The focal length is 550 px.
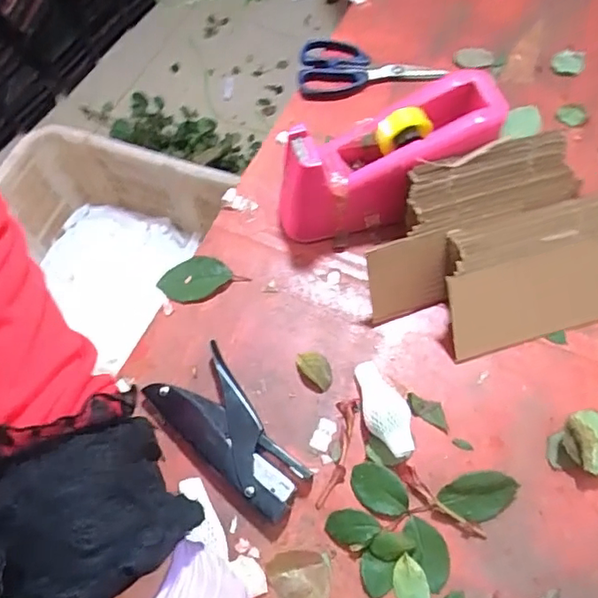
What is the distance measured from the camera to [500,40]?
2.070ft

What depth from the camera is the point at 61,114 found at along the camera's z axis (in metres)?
1.734

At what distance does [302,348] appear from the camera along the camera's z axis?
1.621ft

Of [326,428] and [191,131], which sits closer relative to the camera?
[326,428]

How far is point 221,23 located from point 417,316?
1.766 m

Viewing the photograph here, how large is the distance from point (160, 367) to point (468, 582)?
0.302m

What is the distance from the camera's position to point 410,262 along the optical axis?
18.39 inches

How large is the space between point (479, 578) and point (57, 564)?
30.2cm

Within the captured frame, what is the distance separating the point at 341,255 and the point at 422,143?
0.414ft

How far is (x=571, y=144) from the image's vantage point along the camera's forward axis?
57.1 centimetres

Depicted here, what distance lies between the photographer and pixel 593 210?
1.505 feet

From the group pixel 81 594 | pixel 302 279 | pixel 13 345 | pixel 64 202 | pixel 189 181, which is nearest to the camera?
pixel 81 594

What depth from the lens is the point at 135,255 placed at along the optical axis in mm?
1411

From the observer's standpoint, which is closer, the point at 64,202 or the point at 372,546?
the point at 372,546

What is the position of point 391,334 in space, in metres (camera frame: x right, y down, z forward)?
(0.083, 0.032, 0.493)

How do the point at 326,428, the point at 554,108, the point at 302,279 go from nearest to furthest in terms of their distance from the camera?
the point at 326,428, the point at 302,279, the point at 554,108

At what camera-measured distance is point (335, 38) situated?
661mm

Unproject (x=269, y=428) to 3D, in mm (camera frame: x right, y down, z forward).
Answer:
(-25, 109, 463)

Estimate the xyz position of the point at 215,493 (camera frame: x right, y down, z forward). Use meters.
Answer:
(-0.068, 0.157, 0.445)

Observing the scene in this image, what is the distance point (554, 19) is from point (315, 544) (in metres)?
0.630

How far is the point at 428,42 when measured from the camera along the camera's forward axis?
64.8 cm

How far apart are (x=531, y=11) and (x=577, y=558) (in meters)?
0.587

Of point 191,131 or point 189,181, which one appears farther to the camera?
point 191,131
